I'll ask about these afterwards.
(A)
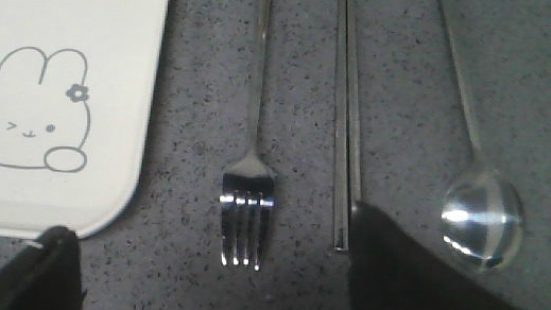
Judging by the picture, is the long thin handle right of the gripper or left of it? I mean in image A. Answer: right
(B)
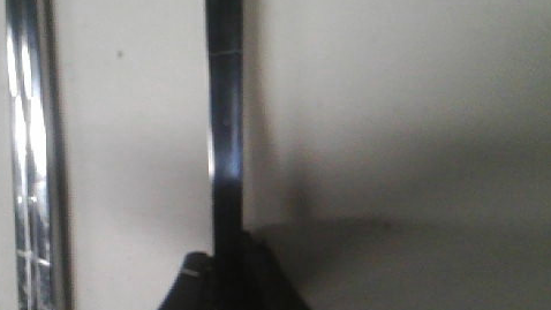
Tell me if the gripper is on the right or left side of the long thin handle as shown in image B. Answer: right
